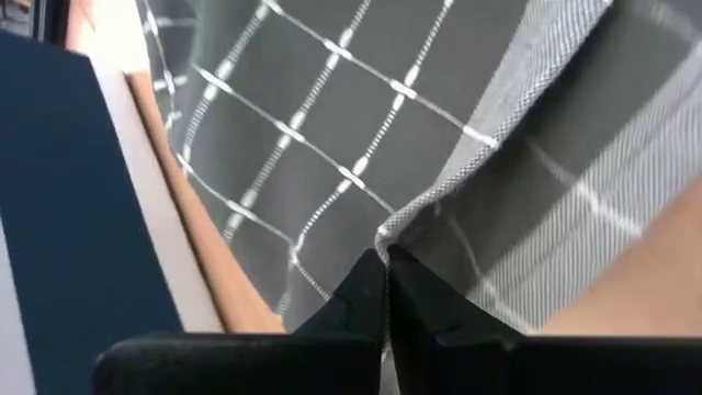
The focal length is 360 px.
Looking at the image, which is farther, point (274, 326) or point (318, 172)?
point (274, 326)

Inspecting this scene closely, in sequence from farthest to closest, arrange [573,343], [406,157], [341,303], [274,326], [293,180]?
[274,326]
[293,180]
[406,157]
[341,303]
[573,343]

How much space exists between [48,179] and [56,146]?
2.6cm

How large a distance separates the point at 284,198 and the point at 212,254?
10.1cm

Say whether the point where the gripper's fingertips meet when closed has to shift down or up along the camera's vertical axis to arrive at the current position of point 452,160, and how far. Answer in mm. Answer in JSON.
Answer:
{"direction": "up", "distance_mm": 32}

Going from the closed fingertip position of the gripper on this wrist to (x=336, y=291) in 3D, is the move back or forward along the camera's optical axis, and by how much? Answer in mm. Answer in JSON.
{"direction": "back", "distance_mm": 34}

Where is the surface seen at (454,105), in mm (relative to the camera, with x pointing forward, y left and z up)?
(113, -32, 30)

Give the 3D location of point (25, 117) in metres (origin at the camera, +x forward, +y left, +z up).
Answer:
(0.212, 0.198, 0.050)

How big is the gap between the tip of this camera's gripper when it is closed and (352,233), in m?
0.028

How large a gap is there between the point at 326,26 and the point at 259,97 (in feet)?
0.135

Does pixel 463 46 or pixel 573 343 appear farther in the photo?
pixel 463 46

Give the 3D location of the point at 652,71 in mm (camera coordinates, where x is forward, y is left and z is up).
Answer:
(82, -70, 30)

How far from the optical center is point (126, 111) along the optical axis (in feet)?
0.884

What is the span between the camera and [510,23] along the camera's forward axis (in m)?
0.100

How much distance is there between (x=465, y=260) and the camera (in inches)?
4.27

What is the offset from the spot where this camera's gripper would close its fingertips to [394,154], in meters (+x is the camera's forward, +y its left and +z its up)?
(0.016, -0.004, 0.036)

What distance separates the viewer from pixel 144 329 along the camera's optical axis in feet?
0.625

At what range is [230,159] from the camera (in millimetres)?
160

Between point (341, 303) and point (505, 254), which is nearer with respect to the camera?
point (341, 303)

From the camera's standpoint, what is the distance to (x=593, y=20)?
0.084 metres

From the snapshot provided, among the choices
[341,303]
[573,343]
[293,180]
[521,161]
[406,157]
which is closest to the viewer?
[573,343]

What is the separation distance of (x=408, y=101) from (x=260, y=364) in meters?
0.104

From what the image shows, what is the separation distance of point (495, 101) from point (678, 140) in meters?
0.042

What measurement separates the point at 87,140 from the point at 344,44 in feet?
0.653

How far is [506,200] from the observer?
0.103 meters

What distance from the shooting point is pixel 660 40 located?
8.1cm

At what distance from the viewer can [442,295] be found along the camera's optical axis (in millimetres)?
73
